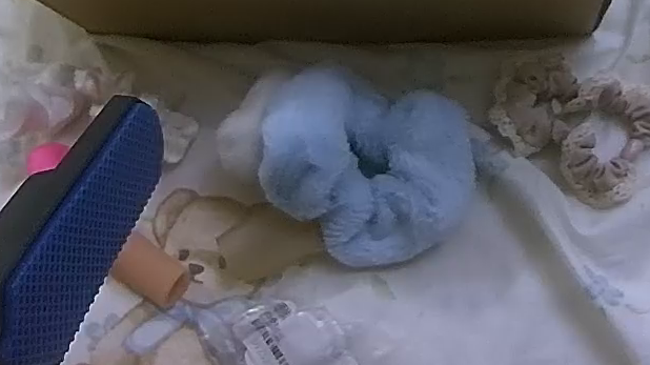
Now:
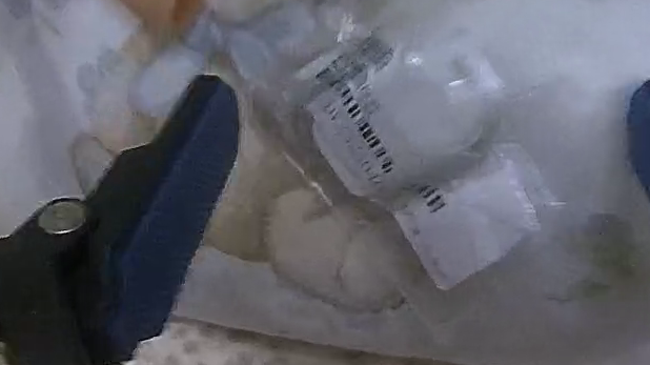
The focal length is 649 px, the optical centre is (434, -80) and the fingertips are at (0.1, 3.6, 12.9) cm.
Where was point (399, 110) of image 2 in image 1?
[293, 337]
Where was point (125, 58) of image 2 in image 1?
[125, 320]
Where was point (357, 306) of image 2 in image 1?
out of view
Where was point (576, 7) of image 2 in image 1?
[381, 301]
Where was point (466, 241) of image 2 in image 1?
out of view
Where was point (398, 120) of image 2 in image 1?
[292, 341]
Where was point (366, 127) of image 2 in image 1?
[275, 348]
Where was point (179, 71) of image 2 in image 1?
[161, 329]
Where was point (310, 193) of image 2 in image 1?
out of view
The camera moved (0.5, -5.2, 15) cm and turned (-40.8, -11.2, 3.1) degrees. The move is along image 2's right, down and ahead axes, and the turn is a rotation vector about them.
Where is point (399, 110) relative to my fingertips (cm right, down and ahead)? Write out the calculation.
In image 1: (293, 337)
Lens distortion: too large to triangulate
Estimated depth: about 12.0 cm
Right of the camera = (x - centre x) * depth / focal length = (399 - 434) * 12.0 / 649 = -0.6 cm
Down from the camera = (y - centre y) * depth / focal length = (110 - (-80)) * 12.0 / 649 = 3.5 cm
Offset = (right, down, depth) - fingertips = (-0.6, 3.5, 12.0) - (0.1, 3.6, 12.9) = (-0.7, -0.1, -0.9) cm
Between the fingers? yes
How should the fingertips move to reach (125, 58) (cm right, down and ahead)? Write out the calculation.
In image 1: (125, 320)
Lens distortion: too large to triangulate
Estimated depth: about 15.9 cm
Right of the camera: about -8.4 cm
Down from the camera: about 3.7 cm
Offset = (right, down, depth) - fingertips = (-8.4, 3.7, 15.9) - (0.1, 3.6, 12.9) = (-8.5, 0.1, 3.0) cm
Between the fingers? no
